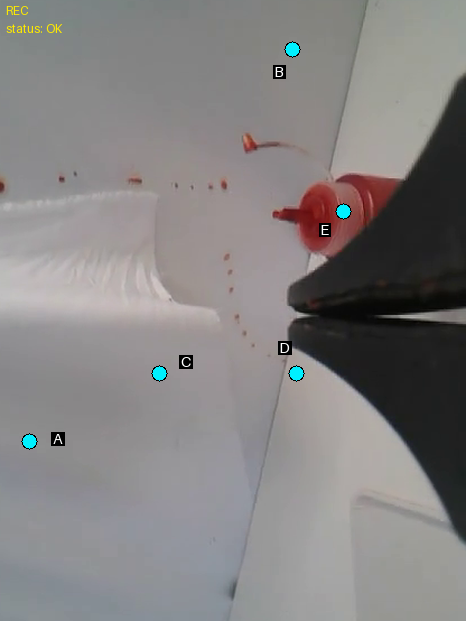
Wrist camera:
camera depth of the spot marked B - 60 cm
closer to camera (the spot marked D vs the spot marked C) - the spot marked C
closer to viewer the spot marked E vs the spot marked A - the spot marked E
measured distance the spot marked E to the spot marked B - 28 cm
